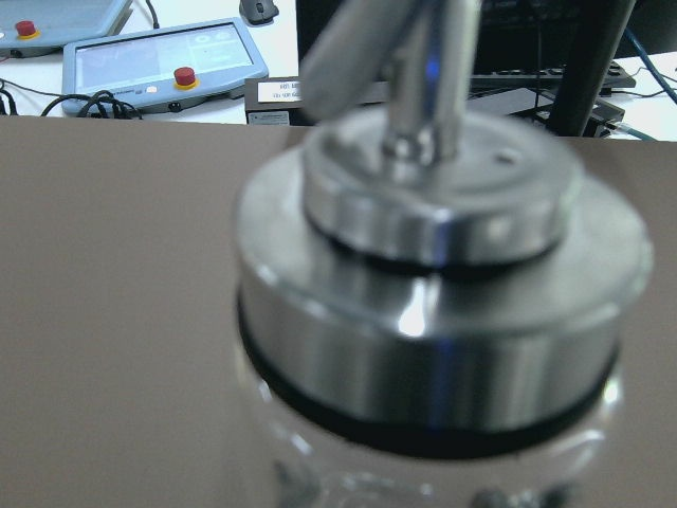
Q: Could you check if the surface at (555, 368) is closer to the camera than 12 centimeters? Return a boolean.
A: false
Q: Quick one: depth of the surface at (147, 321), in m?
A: The depth is 0.35 meters.
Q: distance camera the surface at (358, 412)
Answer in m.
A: Estimated at 0.26 meters.
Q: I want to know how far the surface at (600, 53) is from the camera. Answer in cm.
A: 45 centimeters or so.
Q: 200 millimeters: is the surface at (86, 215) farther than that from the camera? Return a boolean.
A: true
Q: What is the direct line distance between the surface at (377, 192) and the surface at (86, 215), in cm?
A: Looks like 28 centimeters.
